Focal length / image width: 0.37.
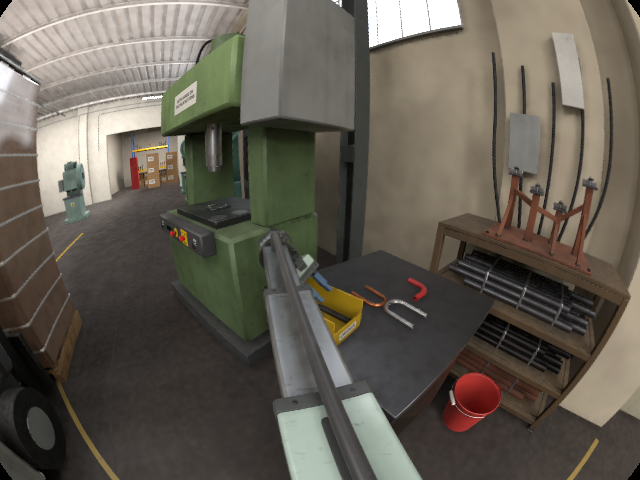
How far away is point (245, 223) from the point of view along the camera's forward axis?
1.408 meters

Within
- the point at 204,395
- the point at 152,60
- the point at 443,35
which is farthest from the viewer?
the point at 152,60

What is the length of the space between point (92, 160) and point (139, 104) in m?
3.737

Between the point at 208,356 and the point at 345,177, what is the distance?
1756mm

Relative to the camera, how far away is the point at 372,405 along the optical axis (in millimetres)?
171

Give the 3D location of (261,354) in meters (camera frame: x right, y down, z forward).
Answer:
(-0.384, 0.751, 1.386)

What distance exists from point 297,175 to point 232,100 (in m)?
0.622

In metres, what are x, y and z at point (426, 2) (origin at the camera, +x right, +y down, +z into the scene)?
(0.918, -2.048, 1.123)

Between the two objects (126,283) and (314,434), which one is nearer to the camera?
(314,434)

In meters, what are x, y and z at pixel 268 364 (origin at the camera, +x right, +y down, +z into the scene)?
(-0.336, 0.813, 1.364)

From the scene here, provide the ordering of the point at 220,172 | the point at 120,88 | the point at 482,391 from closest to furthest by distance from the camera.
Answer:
1. the point at 482,391
2. the point at 220,172
3. the point at 120,88

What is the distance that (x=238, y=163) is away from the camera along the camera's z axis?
400.0 cm

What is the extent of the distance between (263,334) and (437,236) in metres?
1.251

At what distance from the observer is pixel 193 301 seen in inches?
69.25

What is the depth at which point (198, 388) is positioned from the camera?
1.100m

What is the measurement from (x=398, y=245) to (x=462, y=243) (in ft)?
2.500

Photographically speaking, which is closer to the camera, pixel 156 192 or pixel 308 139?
pixel 308 139

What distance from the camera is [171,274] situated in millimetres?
2379

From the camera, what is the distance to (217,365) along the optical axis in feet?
4.271

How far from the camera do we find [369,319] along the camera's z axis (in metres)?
0.727

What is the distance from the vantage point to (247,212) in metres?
1.475

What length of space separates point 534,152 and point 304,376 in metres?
1.544

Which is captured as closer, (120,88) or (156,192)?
(120,88)
